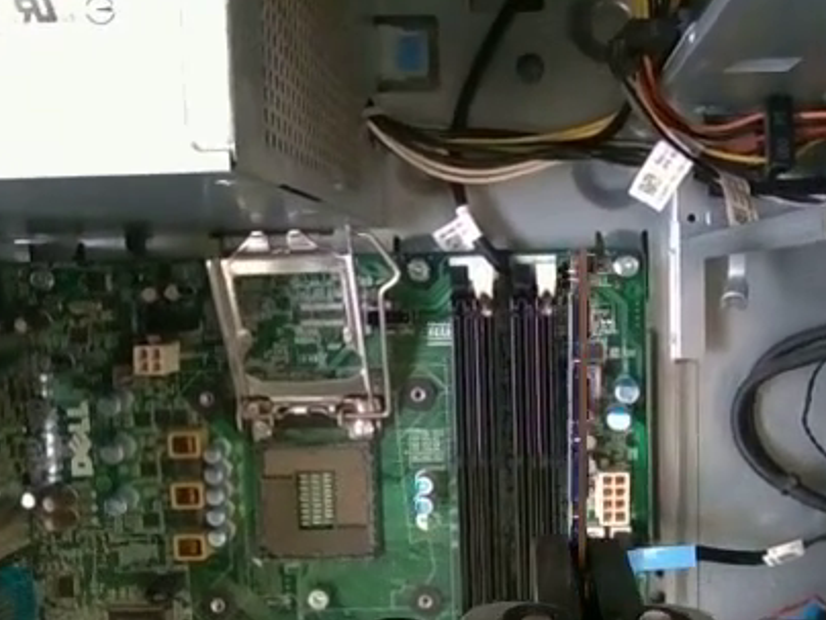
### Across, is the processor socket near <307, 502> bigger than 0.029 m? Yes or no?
Yes

